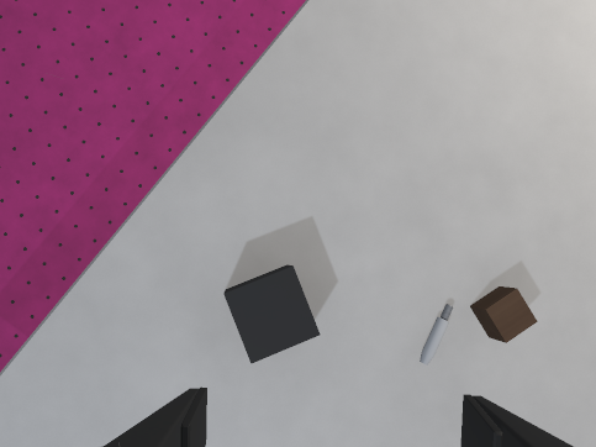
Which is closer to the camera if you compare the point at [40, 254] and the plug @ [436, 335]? the plug @ [436, 335]
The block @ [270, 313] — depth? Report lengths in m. approximately 0.335 m
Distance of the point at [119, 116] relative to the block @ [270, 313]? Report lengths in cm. approximately 99.5 cm
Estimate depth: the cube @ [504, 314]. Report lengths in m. approximately 0.369 m
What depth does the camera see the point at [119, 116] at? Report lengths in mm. approximately 1214 mm
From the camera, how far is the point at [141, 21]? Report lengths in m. approximately 1.231 m
